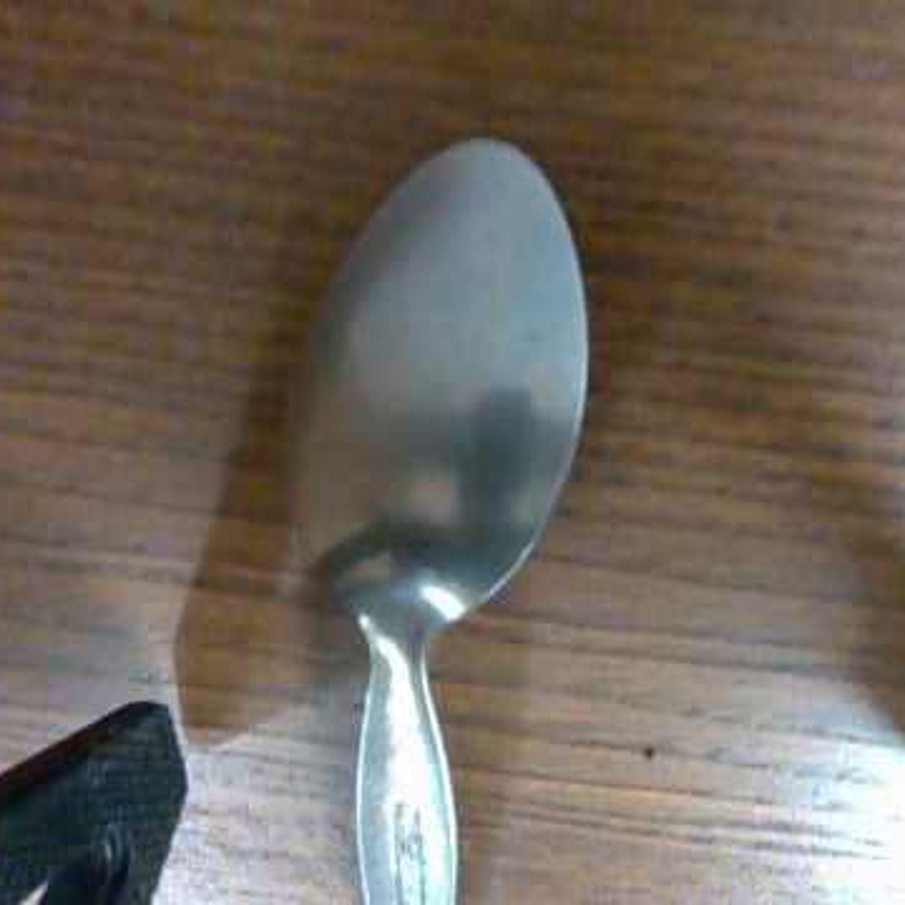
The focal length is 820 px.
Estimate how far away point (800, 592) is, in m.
0.09
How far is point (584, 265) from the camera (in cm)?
8.0
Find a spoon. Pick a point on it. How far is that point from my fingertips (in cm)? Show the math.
Where the fingertips would meet: pixel (565, 743), depth ≈ 9.5 cm
Spoon: pixel (438, 390), depth ≈ 7.9 cm
Forward = object depth − fingertip depth = 7.9 − 9.5 = -1.6 cm
Right of the fingertips ≈ -1.2 cm
Down from the fingertips ≈ -4.0 cm
Total distance = √(forward² + right² + down²) = √((-1.6)² + (-1.2)² + (-4.0)²) = 4.5 cm
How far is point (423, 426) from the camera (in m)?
0.08
